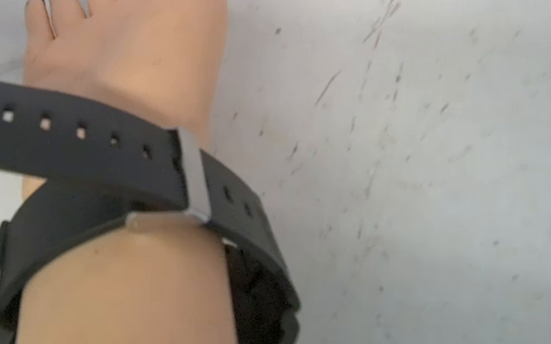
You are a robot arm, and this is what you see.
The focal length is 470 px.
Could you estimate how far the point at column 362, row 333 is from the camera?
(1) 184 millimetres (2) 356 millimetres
1
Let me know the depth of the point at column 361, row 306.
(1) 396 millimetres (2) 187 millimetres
2
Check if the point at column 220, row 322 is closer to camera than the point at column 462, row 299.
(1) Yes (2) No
1
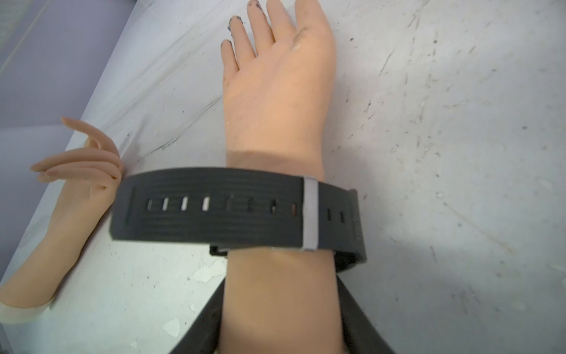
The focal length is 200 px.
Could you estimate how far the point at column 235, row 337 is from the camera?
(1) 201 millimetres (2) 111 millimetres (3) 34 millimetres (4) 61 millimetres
4
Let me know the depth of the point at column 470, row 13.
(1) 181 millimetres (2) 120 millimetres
2
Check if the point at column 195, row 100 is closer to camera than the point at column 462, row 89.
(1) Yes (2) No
2
